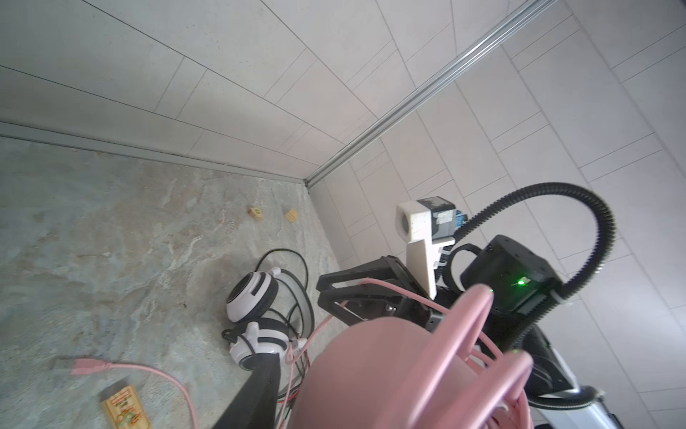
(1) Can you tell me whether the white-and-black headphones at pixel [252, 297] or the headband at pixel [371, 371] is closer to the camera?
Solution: The headband
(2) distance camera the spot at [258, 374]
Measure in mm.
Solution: 80 millimeters
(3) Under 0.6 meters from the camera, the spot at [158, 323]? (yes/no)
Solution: Yes
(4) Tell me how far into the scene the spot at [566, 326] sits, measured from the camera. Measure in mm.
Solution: 601 millimeters
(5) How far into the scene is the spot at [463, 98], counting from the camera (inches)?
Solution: 27 inches
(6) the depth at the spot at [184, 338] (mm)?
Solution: 380 millimeters
